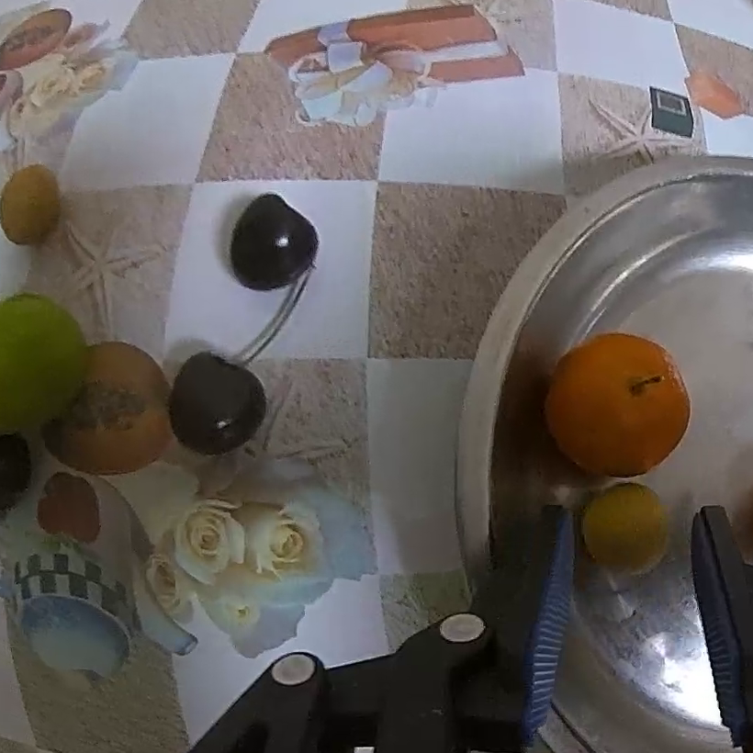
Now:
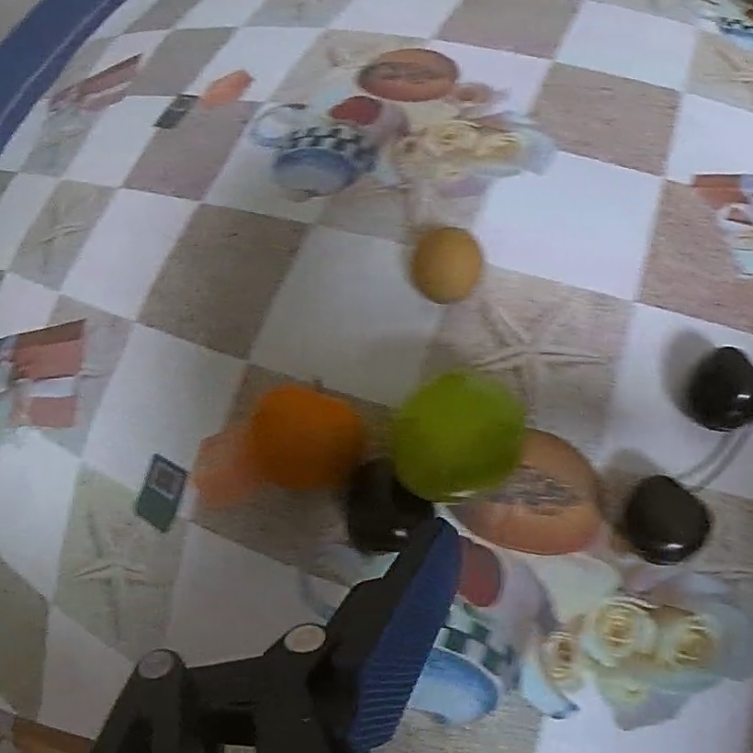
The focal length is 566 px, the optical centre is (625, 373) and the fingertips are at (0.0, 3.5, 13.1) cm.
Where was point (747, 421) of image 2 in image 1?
[303, 271]
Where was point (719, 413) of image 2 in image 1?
[268, 269]
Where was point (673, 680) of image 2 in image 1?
[280, 591]
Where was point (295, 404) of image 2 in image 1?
out of view
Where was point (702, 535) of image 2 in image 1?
[256, 409]
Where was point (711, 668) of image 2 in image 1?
[316, 570]
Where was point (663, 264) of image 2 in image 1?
[227, 135]
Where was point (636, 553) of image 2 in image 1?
[191, 445]
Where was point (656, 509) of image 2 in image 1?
[195, 389]
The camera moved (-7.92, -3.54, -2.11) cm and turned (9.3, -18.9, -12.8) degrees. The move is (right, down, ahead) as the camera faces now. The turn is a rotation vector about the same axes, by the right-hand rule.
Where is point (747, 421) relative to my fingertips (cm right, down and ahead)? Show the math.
In image 1: (303, 271)
Lens distortion: too large to triangulate
Depth by eye ≈ 18.6 cm
Right of the camera = (x - centre x) · depth / focal length = (747 - 625) · 18.6 / 566 = 4.0 cm
Down from the camera = (y - centre y) · depth / focal length = (421 - 373) · 18.6 / 566 = 1.6 cm
From the fingertips = (right, down, depth) - fingertips = (4.0, 1.6, 18.6) - (0.0, 3.5, 13.1) = (4.0, -1.9, 5.5) cm
Would closing now pinch that exact spot? no
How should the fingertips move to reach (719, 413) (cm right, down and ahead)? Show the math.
In image 1: (268, 269)
Lens distortion: too large to triangulate
Depth by eye ≈ 18.4 cm
Right of the camera = (x - centre x) · depth / focal length = (719 - 625) · 18.4 / 566 = 3.1 cm
Down from the camera = (y - centre y) · depth / focal length = (413 - 373) · 18.4 / 566 = 1.3 cm
From the fingertips = (right, down, depth) - fingertips = (3.1, 1.3, 18.4) - (0.0, 3.5, 13.1) = (3.1, -2.2, 5.3) cm
Would closing now pinch that exact spot? no
